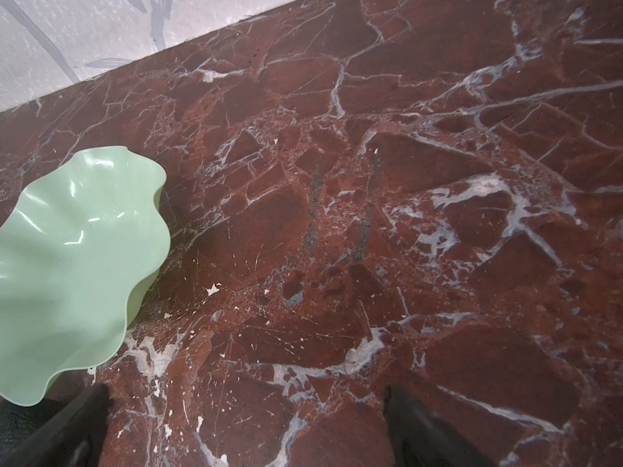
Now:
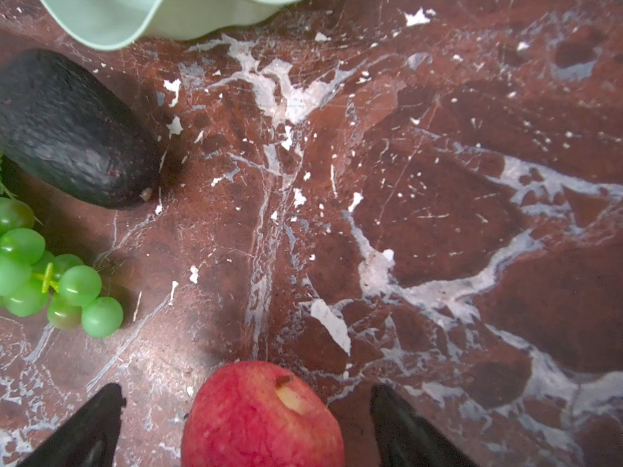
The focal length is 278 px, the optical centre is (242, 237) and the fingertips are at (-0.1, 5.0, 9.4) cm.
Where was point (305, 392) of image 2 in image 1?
out of view
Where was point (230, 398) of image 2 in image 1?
out of view
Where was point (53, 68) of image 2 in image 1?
[8, 417]
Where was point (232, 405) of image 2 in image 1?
out of view
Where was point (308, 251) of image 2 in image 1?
out of view
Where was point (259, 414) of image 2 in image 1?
out of view
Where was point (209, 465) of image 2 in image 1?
out of view
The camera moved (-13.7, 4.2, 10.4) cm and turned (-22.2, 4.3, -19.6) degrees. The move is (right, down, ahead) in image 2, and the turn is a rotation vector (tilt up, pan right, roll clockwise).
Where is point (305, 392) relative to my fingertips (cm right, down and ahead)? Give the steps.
Same point in image 1: out of view, so can't triangulate
Estimated depth: about 11.2 cm
Right of the camera: about 2.5 cm
Down from the camera: about 5.8 cm
Offset = (right, down, depth) - fingertips = (2.5, 5.8, 11.2) - (-0.1, 5.0, 9.4) = (2.6, 0.8, 1.8) cm
Would closing now pinch that exact spot? maybe
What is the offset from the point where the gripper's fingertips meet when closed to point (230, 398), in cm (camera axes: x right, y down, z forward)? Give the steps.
Same point in image 1: out of view, so can't triangulate
Estimated depth: about 9.6 cm
Right of the camera: about -0.4 cm
Down from the camera: about 5.2 cm
Offset = (right, down, depth) - fingertips = (-0.4, 5.2, 9.6) - (-0.1, 5.0, 9.4) = (-0.3, 0.2, 0.2) cm
Would closing now pinch that exact spot? yes
